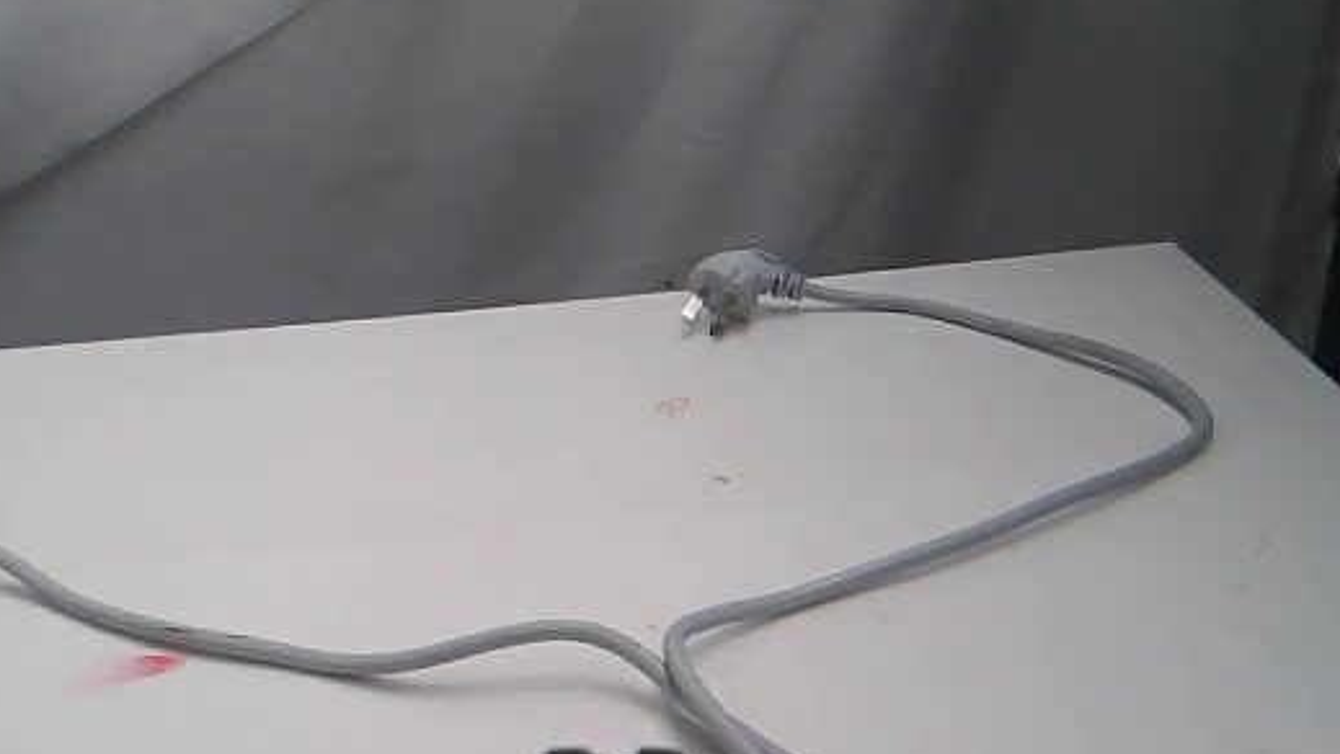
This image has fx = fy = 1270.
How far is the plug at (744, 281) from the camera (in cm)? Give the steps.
Actual size ≈ 5.4 cm
Opposite edges: (683, 311), (781, 264)
Size in pixels = √((781 - 683)² + (311 - 264)²) = 109 px
Distance = focal length × actual size / size in pixels = 1270 × 5.4 / 109 = 62.9 cm
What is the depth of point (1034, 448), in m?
0.514
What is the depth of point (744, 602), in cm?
43.0
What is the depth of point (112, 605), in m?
0.464
